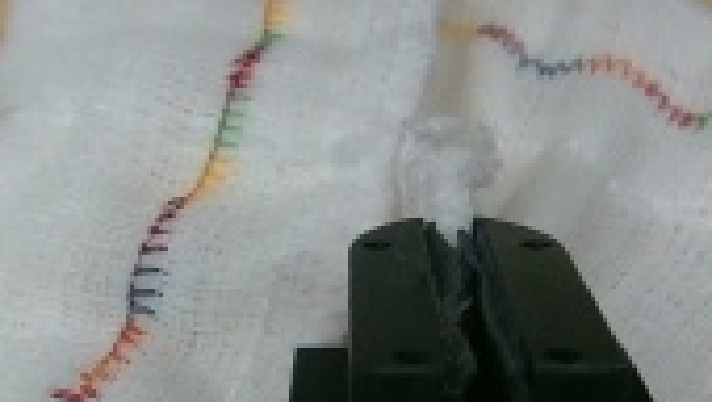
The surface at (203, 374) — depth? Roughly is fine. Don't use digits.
twelve centimetres
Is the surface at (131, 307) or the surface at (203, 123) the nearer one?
the surface at (131, 307)
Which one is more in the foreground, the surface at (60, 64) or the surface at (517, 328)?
the surface at (517, 328)
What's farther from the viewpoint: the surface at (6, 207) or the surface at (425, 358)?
the surface at (6, 207)
